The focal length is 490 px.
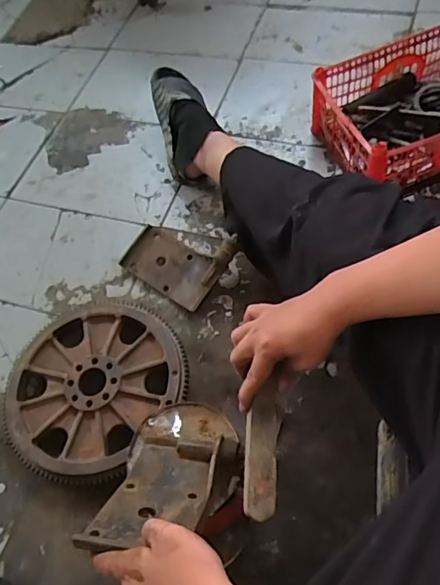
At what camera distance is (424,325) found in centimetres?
50.1

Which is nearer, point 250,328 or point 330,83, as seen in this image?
point 250,328

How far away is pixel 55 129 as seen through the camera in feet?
3.840

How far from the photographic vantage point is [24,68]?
4.167 ft

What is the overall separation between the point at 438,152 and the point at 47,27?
3.566ft

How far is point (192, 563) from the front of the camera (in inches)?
15.54

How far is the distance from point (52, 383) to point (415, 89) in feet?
2.987

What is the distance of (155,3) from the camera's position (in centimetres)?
133.7

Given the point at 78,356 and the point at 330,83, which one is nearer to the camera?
the point at 78,356

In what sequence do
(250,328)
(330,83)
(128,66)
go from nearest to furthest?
(250,328) → (330,83) → (128,66)

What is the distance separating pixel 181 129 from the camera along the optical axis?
1.024 meters

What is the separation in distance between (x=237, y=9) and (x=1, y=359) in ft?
3.477

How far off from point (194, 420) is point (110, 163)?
0.678 m

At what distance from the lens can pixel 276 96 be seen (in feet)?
3.714

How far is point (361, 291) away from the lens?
0.508m

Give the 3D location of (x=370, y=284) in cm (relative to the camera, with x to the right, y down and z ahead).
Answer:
(15.5, -0.8, 50.5)

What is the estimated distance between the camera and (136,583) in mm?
406

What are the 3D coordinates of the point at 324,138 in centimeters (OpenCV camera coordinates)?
(22.5, -33.3, 106.4)

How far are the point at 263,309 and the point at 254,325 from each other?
0.088 feet

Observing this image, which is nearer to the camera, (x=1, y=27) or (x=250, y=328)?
(x=250, y=328)

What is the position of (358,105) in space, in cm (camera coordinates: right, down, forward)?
(28.5, -38.6, 102.0)

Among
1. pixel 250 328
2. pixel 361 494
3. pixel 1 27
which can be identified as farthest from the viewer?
pixel 1 27

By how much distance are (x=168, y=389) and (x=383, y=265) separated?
42.0cm
